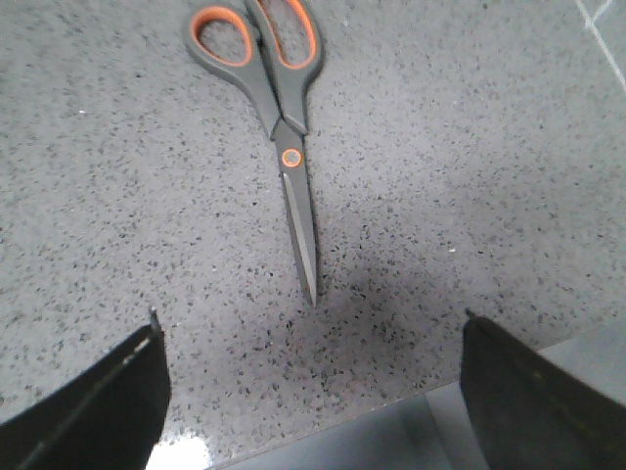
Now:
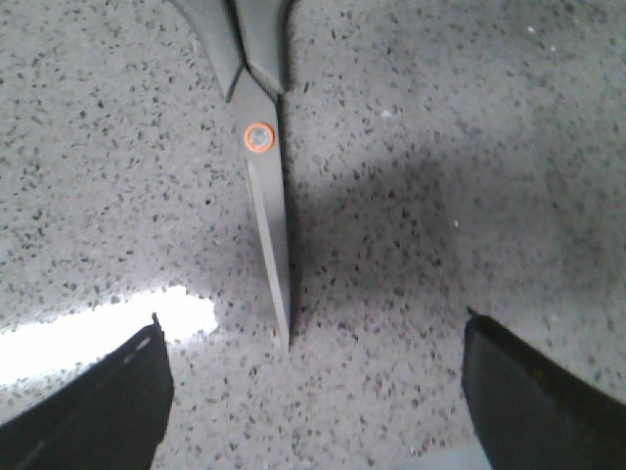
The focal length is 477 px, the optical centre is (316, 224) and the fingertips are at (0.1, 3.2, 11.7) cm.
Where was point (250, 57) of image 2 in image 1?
[285, 112]
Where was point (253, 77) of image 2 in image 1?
[287, 124]
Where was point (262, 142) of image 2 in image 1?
[294, 160]
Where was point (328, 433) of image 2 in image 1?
[349, 372]
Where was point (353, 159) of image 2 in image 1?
[352, 175]
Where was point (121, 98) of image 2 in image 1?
[198, 139]
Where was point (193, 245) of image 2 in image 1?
[244, 232]
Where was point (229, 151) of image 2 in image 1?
[269, 171]
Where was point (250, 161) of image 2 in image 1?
[286, 173]
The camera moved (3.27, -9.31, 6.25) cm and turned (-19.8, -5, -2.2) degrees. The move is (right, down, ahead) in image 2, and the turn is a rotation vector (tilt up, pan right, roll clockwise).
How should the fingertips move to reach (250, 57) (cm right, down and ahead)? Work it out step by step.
In image 1: (285, 112)
Lens distortion: small
With the camera's turn undone = (285, 112) rotated by (19.8, 5, 2.2) degrees = (334, -86)
Disparity in y = -86 - 57 = -143 px
Pixels from centre = -86 - 224 = -310 px
Depth = (focal length · move down - pixels from centre · move ahead) / disparity = (477 · (-9.31) - (-310) · 6.25) / (-143) = (-4440.87 - (-1937.5)) / (-143) = -2503.37 / (-143) = 17.5 cm
Right of the camera = (x - centre x) · depth / focal length = (250 - 316) · 17.5 / 477 = -2.4 cm
Down from the camera = (y - centre y) · depth / focal length = (57 - 224) · 17.5 / 477 = -6.1 cm
From the fingertips = (right, down, depth) - fingertips = (-2.4, -6.1, 17.5) - (0.1, 3.2, 11.7) = (-2.5, -9.3, 5.8) cm
Would the fingertips close on that exact spot? no
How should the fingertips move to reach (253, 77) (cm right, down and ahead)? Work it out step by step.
In image 1: (287, 124)
Lens distortion: small
With the camera's turn undone = (287, 124) rotated by (19.8, 5, 2.2) degrees = (336, -70)
Disparity in y = -70 - 77 = -147 px
Pixels from centre = -70 - 224 = -294 px
Depth = (focal length · move down - pixels from centre · move ahead) / disparity = (477 · (-9.31) - (-294) · 6.25) / (-147) = (-4440.87 - (-1837.5)) / (-147) = -2603.37 / (-147) = 17.7 cm
Right of the camera = (x - centre x) · depth / focal length = (253 - 316) · 17.7 / 477 = -2.3 cm
Down from the camera = (y - centre y) · depth / focal length = (77 - 224) · 17.7 / 477 = -5.5 cm
From the fingertips = (right, down, depth) - fingertips = (-2.3, -5.5, 17.7) - (0.1, 3.2, 11.7) = (-2.4, -8.7, 6.0) cm
Would the fingertips close on that exact spot? no
